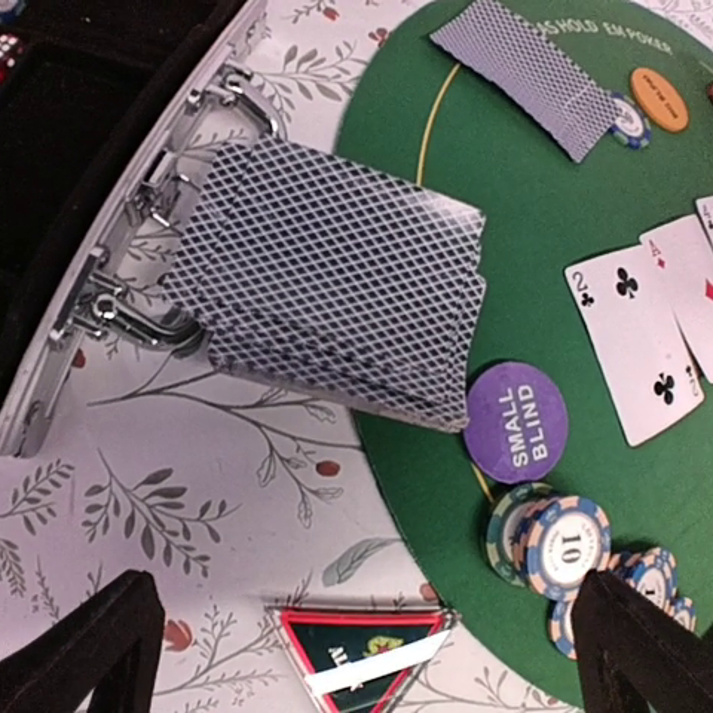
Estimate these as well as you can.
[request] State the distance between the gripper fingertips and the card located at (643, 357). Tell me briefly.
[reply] 17.8 cm, roughly.
